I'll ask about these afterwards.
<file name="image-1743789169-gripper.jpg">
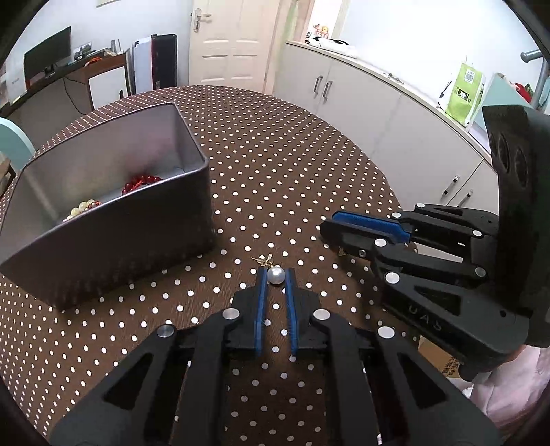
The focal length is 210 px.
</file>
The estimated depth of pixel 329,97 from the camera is 86.6 centimeters.
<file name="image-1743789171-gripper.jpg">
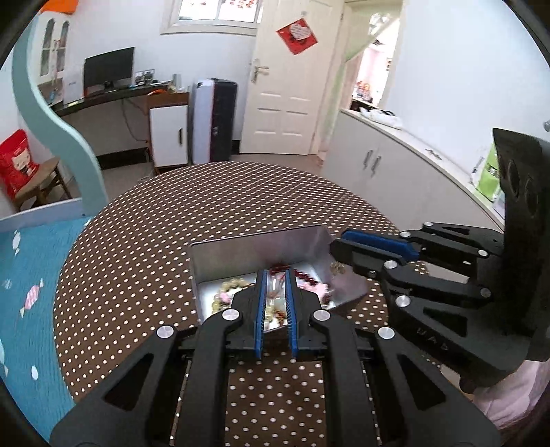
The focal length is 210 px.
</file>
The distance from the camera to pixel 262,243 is 21.3 centimeters.
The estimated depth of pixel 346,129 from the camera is 115.4 centimeters.
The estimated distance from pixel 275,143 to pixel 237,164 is 192.3 centimeters.
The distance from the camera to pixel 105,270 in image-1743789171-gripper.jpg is 19.8 centimeters.
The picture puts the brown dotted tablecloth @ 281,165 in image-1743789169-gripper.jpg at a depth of 20.5 centimeters.
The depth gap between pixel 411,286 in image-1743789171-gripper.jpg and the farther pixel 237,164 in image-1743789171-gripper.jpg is 35.9 centimeters.
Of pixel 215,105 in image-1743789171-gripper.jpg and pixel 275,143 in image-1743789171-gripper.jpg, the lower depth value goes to pixel 215,105 in image-1743789171-gripper.jpg.
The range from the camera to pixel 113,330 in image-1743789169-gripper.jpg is 8.8 centimeters.
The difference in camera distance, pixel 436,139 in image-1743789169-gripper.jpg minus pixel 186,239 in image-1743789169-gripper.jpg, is 42.4 centimeters.
